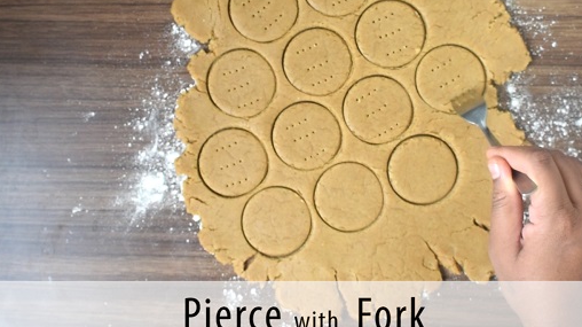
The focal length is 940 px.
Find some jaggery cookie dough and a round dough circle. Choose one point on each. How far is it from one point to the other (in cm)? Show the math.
Jaggery cookie dough: pixel (343, 99), depth ~ 72.0 cm
Round dough circle: pixel (423, 170), depth ~ 71.1 cm
Difference across the image ~ 8.1 cm
Depth difference = 72.0 - 71.1 = 0.9 cm
Total distance = sqrt(difference across the image**2 + depth difference**2) = sqrt(8.1**2 + 0.9**2) = 8.1 cm
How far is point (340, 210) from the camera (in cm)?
71.1
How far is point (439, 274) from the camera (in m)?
0.703
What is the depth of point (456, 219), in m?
0.707
